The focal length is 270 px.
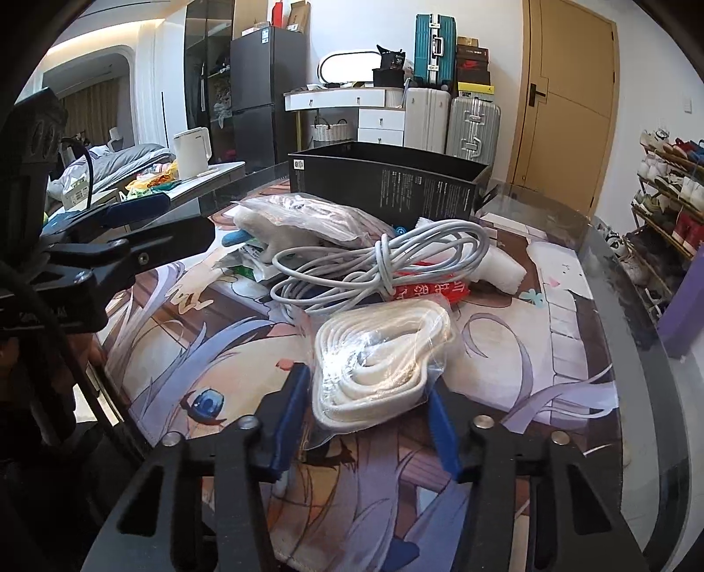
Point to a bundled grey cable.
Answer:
(374,264)

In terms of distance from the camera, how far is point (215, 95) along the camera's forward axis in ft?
5.788

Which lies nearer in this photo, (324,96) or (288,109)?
(324,96)

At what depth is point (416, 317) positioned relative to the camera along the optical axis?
0.129 m

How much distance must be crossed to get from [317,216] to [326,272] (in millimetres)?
32

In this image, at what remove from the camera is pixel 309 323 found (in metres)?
0.140

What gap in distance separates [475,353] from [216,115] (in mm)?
3055

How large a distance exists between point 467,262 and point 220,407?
0.155 m

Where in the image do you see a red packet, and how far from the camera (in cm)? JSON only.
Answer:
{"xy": [434, 291], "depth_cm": 15.2}

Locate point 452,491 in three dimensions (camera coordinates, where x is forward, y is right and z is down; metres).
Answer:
(0.089, 0.036, 0.078)

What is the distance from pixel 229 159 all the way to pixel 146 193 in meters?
2.022

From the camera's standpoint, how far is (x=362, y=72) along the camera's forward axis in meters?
1.644

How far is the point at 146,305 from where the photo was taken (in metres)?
0.166

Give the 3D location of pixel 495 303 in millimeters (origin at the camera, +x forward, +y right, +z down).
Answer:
(182, 95, -1)

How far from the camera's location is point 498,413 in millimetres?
117

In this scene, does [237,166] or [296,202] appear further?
[237,166]

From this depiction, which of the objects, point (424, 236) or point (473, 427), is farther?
point (424, 236)

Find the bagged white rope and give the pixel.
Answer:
(381, 357)

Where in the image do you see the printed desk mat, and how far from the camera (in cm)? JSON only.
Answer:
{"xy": [563, 352], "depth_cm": 14.6}

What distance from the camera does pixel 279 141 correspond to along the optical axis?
192.5cm

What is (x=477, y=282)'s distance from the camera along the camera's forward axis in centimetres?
20.1
